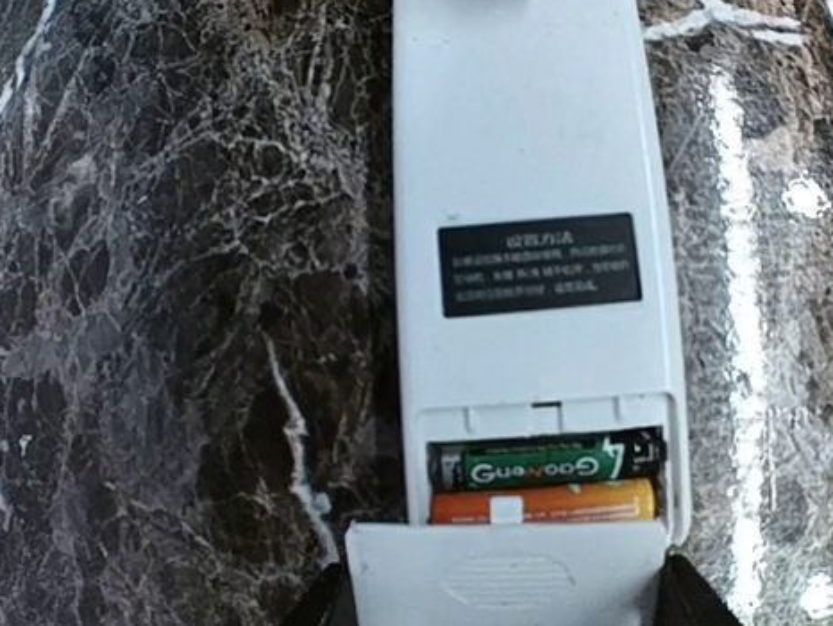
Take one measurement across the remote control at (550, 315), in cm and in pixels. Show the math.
Actual size ≈ 5.3 cm
Edges: (397, 315), (680, 315)
Size in pixels = 680 − 397 = 283 px
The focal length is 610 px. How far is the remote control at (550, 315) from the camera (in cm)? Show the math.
Distance = focal length × actual size / size in pixels = 610 × 5.3 / 283 = 11.4 cm
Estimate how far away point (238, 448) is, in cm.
12.4
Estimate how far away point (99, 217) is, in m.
0.133
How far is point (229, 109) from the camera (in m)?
0.138
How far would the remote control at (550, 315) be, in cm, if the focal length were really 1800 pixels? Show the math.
Distance = focal length × actual size / size in pixels = 1800 × 5.3 / 283 = 33.7 cm
